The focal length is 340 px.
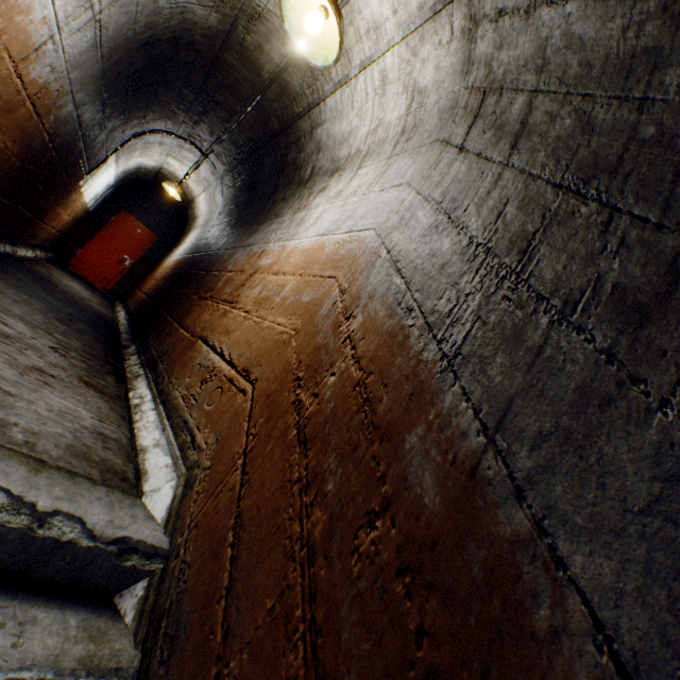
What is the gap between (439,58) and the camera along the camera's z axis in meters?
2.05

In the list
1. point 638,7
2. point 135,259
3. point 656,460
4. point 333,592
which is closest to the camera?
point 656,460

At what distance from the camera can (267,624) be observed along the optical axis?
79 cm

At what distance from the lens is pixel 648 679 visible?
0.42 meters

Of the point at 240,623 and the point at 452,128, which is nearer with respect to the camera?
the point at 240,623

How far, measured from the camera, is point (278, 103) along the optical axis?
3.59 metres

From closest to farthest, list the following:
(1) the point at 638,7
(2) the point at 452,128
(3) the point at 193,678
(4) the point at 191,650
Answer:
(3) the point at 193,678 → (4) the point at 191,650 → (1) the point at 638,7 → (2) the point at 452,128

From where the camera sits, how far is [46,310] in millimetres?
3182

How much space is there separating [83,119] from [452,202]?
12.7 ft

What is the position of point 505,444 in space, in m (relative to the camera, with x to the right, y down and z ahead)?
(0.34, 0.22, 0.70)

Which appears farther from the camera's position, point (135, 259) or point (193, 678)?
point (135, 259)

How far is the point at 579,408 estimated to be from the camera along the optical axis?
2.15 ft

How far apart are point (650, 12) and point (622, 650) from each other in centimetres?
148

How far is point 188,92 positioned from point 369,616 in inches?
210

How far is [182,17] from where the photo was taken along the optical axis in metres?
2.86

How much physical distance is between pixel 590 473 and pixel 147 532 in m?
1.32

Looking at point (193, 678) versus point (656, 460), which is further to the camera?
point (193, 678)

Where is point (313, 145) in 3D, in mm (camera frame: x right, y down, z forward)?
(-253, -1897, 3309)

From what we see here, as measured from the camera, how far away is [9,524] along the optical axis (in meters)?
0.91

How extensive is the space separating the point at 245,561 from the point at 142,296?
21.4 feet

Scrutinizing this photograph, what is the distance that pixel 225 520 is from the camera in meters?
1.10

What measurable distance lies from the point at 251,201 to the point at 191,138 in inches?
76.7

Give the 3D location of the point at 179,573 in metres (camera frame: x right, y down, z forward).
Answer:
(-0.52, 0.75, 1.09)
